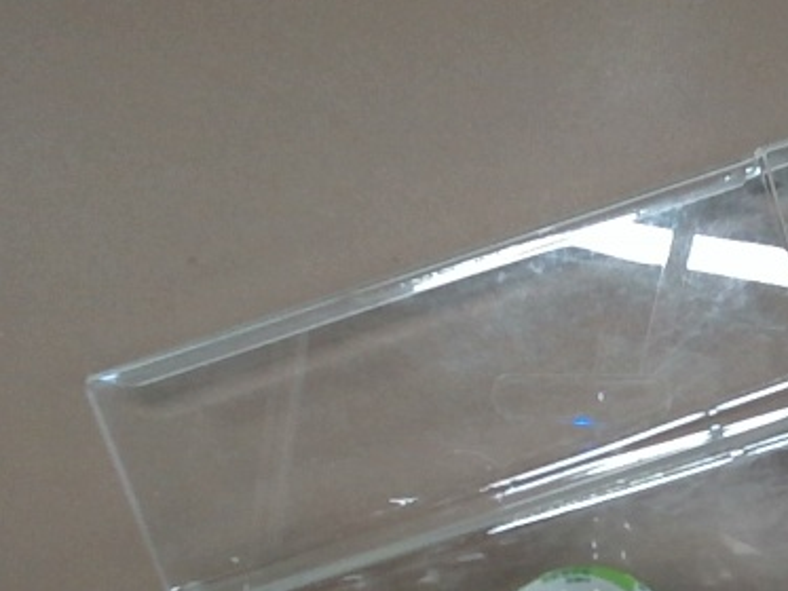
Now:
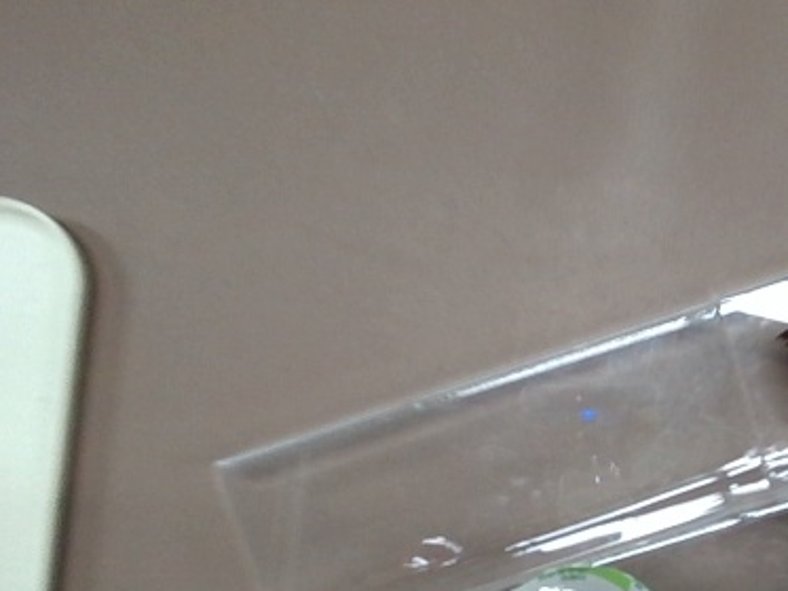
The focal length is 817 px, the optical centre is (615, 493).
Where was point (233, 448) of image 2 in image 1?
[121, 362]
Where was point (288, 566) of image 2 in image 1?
[195, 518]
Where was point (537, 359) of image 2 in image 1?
[521, 244]
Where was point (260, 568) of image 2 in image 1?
[159, 521]
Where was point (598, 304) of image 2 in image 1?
[601, 172]
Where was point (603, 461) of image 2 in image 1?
[607, 378]
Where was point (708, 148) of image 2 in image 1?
out of view
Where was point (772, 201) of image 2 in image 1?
out of view
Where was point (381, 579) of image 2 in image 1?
[317, 534]
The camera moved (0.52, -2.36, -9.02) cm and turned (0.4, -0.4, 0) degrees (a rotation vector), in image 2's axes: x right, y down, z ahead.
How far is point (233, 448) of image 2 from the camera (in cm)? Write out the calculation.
In image 1: (121, 362)
Lens distortion: small
Without the rotation = (121, 362) rotated by (-0.4, 0.4, 0) degrees = (129, 368)
Disparity in x = 129 - 233 = -104 px
Pixels from centre = 129 - 615 = -486 px
Depth = (focal length * move right - pixels from centre * move ahead) / disparity = (817 * 0.52 - (-486) * (-9.02)) / (-104) = (424.84 - 4383.72) / (-104) = -3958.88 / (-104) = 38.1 cm
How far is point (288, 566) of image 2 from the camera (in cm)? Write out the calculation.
In image 1: (195, 518)
Lens distortion: small
Without the rotation = (195, 518) rotated by (-0.4, 0.4, 0) degrees = (202, 524)
Disparity in x = 202 - 288 = -86 px
Pixels from centre = 202 - 615 = -413 px
Depth = (focal length * move right - pixels from centre * move ahead) / disparity = (817 * 0.52 - (-413) * (-9.02)) / (-86) = (424.84 - 3725.26) / (-86) = -3300.42 / (-86) = 38.4 cm
